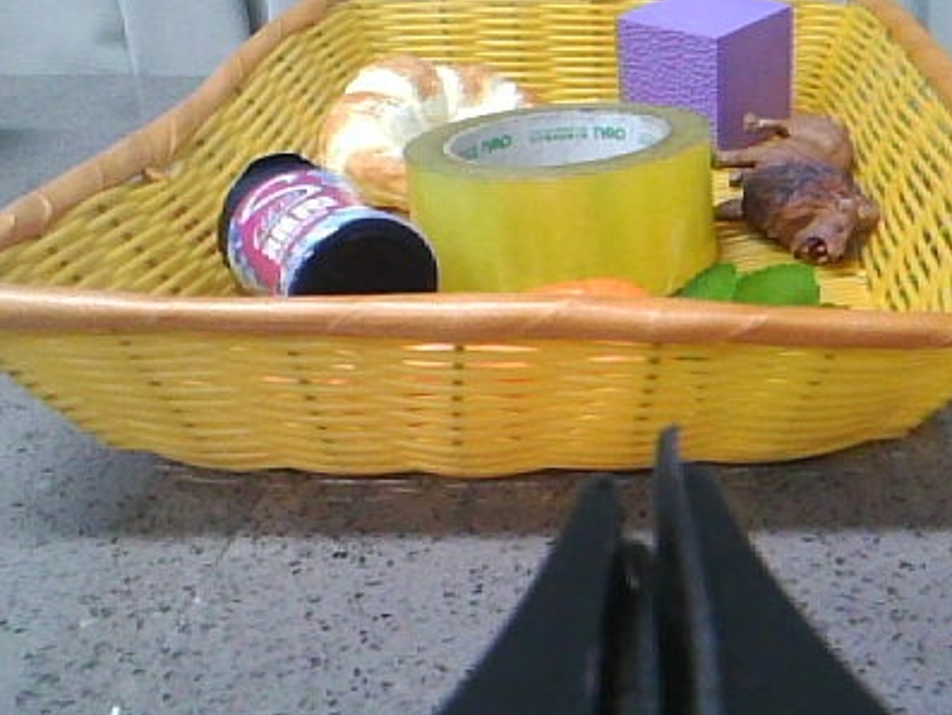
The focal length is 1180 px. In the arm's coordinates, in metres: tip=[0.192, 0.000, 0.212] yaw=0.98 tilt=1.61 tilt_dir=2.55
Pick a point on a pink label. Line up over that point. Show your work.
Pink label: pixel (322, 233)
Spot straight below the gripper: below the picture
Offset right in the picture ≈ -0.096 m
Offset up in the picture ≈ 0.228 m
Picture right, in the arm's axes = (cos(yaw), sin(yaw)) = (cos(0.98), sin(0.98)) = (0.557, 0.830)
Picture up, in the arm's axes = (-sin(yaw), cos(yaw)) = (-0.830, 0.557)
Move = offset right · picture right + offset up · picture up = -0.096 · (0.557, 0.830) + 0.228 · (-0.830, 0.557) = (-0.243, 0.047) m
New position = tip + move = (0.192, 0.000) + (-0.243, 0.047) = (-0.051, 0.047) m
Distance to move = √((-0.243)² + 0.047²) = 0.248 m
Lined up before the move (within 0.02 m)? 0.248 ≥ 0.02, so no
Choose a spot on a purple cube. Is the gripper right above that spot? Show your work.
Purple cube: pixel (708, 61)
Spot straight below the gripper: below the picture
Offset right in the picture ≈ 0.027 m
Offset up in the picture ≈ 0.413 m
Picture right, in the arm's axes = (cos(yaw), sin(yaw)) = (cos(0.98), sin(0.98)) = (0.557, 0.830)
Picture up, in the arm's axes = (-sin(yaw), cos(yaw)) = (-0.830, 0.557)
Move = offset right · picture right + offset up · picture up = 0.027 · (0.557, 0.830) + 0.413 · (-0.830, 0.557) = (-0.328, 0.252) m
New position = tip + move = (0.192, 0.000) + (-0.328, 0.252) = (-0.136, 0.252) m
Distance to move = √((-0.328)² + 0.252²) = 0.414 m
Lined up (within 0.02 m)? 0.414 ≥ 0.02, so no
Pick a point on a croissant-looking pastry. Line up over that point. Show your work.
Croissant-looking pastry: pixel (399, 111)
Spot straight below the gripper: below the picture
Offset right in the picture ≈ -0.104 m
Offset up in the picture ≈ 0.387 m
Picture right, in the arm's axes = (cos(yaw), sin(yaw)) = (cos(0.98), sin(0.98)) = (0.557, 0.830)
Picture up, in the arm's axes = (-sin(yaw), cos(yaw)) = (-0.830, 0.557)
Move = offset right · picture right + offset up · picture up = -0.104 · (0.557, 0.830) + 0.387 · (-0.830, 0.557) = (-0.379, 0.129) m
New position = tip + move = (0.192, 0.000) + (-0.379, 0.129) = (-0.187, 0.129) m
Distance to move = √((-0.379)² + 0.129²) = 0.400 m
Lined up before the move (within 0.02 m)? 0.400 ≥ 0.02, so no
